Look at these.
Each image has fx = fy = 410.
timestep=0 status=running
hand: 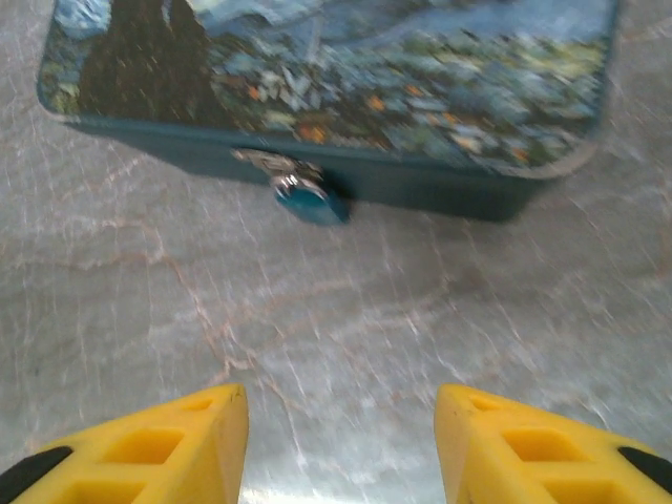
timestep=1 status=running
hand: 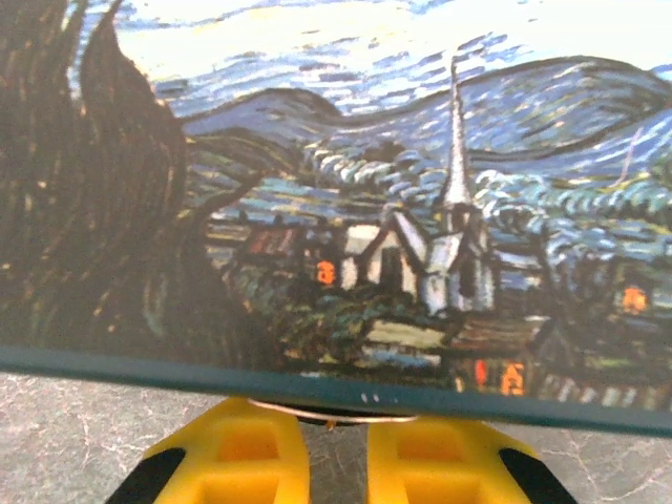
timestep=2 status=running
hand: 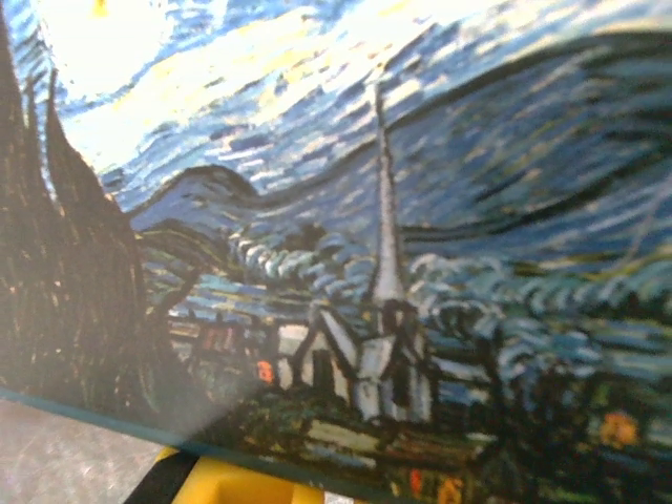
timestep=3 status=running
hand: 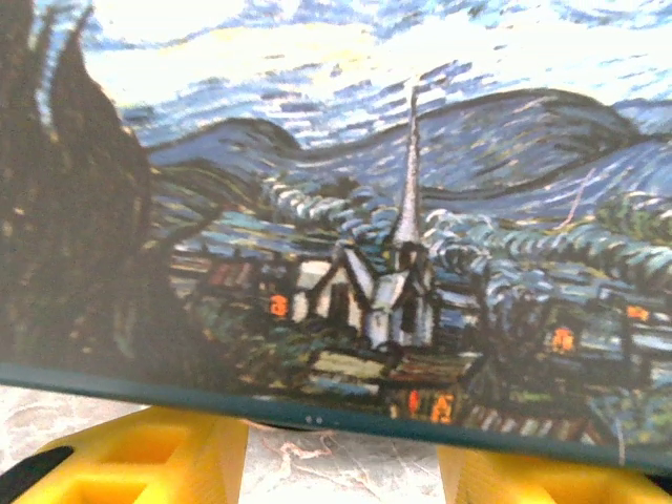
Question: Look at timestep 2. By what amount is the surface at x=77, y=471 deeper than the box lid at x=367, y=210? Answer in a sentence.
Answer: From the viewpoint, the surface at x=77, y=471 is farther than the box lid at x=367, y=210 by approximately 156 mm.

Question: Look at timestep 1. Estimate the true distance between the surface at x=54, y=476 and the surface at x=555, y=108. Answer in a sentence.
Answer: The distance of the surface at x=54, y=476 from the surface at x=555, y=108 is about 144 mm.

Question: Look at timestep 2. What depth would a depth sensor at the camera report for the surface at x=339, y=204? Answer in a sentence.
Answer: Seen from the camera, the surface at x=339, y=204 lies at a depth of 53 mm.

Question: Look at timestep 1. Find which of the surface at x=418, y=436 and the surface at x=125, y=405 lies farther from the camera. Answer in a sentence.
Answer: When the surface at x=418, y=436 and the surface at x=125, y=405 are compared by camera distance, the farther is the surface at x=125, y=405.

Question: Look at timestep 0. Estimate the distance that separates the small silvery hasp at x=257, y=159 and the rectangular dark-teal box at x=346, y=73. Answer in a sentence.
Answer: The rectangular dark-teal box at x=346, y=73 lies at a distance from the small silvery hasp at x=257, y=159 of about 39 mm.

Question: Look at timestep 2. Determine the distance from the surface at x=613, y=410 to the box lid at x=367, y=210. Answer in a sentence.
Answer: The real-world distance between the surface at x=613, y=410 and the box lid at x=367, y=210 is approximately 37 mm.

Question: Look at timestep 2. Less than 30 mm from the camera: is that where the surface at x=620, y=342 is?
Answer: no

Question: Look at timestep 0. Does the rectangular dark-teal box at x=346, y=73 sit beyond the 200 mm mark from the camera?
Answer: no

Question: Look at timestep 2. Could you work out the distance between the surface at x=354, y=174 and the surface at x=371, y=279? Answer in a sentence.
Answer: The 3D distance between the surface at x=354, y=174 and the surface at x=371, y=279 comes to 14 mm.

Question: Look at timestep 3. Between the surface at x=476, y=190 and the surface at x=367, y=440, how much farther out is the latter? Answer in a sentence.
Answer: Along the optical axis, the surface at x=367, y=440 is offset behind the surface at x=476, y=190 by 71 mm.

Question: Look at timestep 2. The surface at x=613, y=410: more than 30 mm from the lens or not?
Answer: yes

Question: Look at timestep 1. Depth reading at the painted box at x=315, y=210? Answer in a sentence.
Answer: The z-distance from the camera to the painted box at x=315, y=210 is 51 mm.

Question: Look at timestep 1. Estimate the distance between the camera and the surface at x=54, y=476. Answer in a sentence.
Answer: The surface at x=54, y=476 appears at a camera distance of 110 mm.

